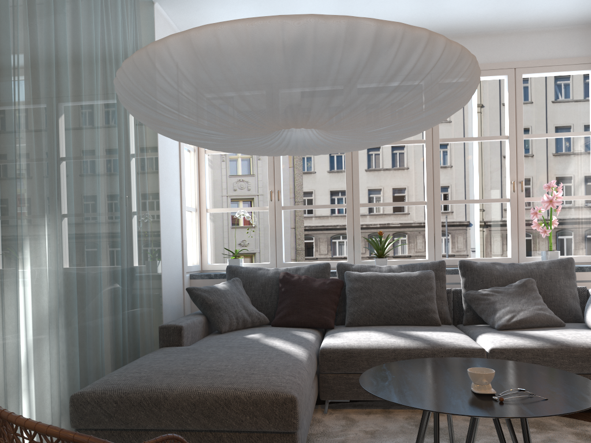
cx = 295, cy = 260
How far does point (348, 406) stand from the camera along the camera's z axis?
10.3 ft

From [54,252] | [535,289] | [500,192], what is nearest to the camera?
[54,252]

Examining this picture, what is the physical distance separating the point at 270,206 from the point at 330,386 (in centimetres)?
203

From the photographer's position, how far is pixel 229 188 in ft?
207

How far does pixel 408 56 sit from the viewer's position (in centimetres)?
157

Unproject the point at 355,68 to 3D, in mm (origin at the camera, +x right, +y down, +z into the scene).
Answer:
(184, -583, 1554)

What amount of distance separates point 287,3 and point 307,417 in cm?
293

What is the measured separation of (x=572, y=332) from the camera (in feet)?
10.2

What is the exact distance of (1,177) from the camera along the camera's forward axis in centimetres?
203

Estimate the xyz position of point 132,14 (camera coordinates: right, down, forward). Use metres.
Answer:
(-1.05, -1.59, 3.29)

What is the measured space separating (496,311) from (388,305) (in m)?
0.72

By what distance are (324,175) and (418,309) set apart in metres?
58.3

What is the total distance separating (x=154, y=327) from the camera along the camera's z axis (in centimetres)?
354

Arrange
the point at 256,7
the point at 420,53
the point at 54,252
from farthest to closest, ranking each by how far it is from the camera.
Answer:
the point at 256,7 → the point at 54,252 → the point at 420,53

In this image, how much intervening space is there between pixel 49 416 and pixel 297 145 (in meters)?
1.67

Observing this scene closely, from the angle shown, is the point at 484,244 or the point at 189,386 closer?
the point at 189,386

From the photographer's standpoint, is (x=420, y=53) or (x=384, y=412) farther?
(x=384, y=412)

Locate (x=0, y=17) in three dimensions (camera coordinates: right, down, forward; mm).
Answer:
(-1181, -970, 2042)

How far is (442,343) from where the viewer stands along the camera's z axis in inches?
117

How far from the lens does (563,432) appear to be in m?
2.61

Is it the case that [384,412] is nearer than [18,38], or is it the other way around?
[18,38]

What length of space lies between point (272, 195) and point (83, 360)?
2.38m

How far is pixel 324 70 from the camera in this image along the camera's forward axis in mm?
1550
